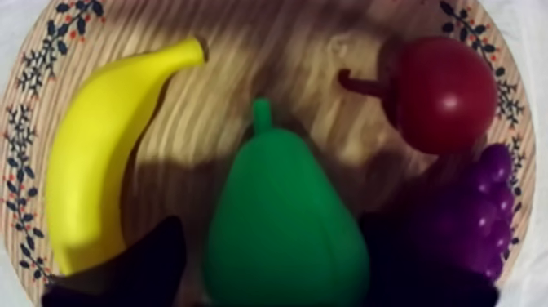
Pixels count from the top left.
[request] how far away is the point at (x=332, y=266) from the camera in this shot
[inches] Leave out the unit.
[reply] 3.3
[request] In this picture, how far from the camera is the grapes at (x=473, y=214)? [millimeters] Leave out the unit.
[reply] 103
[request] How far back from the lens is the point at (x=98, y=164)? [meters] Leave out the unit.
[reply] 0.099
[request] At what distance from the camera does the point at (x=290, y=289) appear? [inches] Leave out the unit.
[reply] 3.4
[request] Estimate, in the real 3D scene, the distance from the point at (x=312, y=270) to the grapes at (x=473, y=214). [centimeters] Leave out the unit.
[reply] 6.7
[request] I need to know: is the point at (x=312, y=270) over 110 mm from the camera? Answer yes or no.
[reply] No
